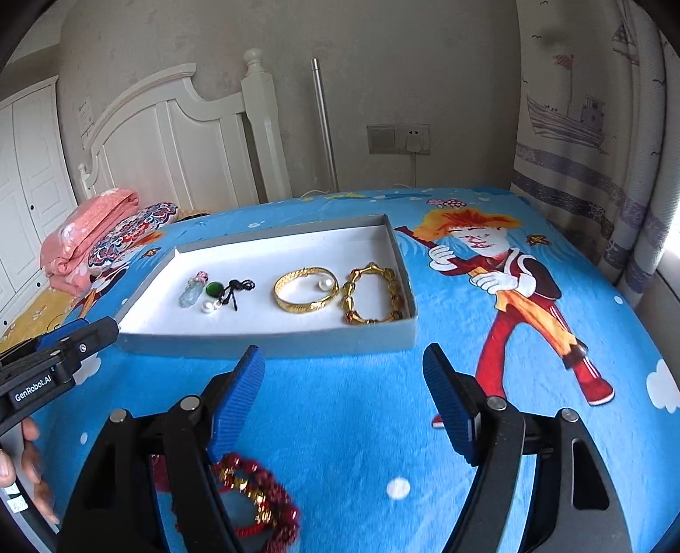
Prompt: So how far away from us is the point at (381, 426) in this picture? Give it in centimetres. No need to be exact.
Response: 14

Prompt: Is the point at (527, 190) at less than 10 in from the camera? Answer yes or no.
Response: no

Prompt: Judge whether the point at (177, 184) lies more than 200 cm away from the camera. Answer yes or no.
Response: no

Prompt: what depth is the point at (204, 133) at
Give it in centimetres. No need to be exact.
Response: 76

